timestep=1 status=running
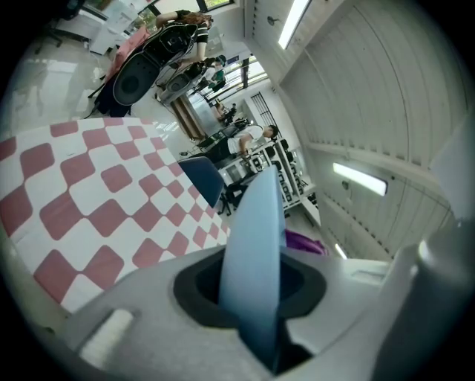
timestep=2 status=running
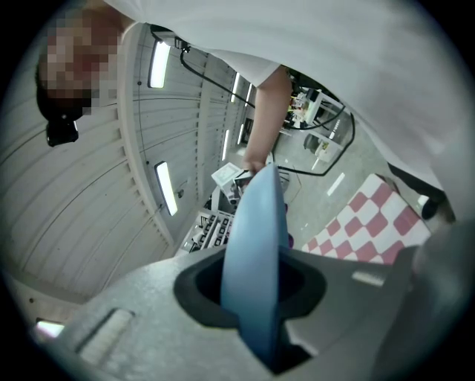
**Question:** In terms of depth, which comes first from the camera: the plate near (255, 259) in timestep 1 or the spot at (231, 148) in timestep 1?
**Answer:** The plate near (255, 259) in timestep 1.

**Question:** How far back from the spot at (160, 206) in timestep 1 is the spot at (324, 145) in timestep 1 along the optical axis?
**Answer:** About 1.97 metres.

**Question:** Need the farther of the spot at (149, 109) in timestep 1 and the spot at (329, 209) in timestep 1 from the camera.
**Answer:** The spot at (329, 209) in timestep 1.

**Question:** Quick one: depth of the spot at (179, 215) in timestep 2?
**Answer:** About 2.92 metres.

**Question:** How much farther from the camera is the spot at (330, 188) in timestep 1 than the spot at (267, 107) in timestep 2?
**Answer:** 2.63 metres.

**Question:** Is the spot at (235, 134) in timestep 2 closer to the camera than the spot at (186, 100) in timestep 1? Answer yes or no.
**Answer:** No.

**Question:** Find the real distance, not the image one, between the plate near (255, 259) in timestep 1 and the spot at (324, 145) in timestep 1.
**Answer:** About 3.18 metres.

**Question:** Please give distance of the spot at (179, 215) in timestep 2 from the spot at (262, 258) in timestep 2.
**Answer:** About 3.47 metres.

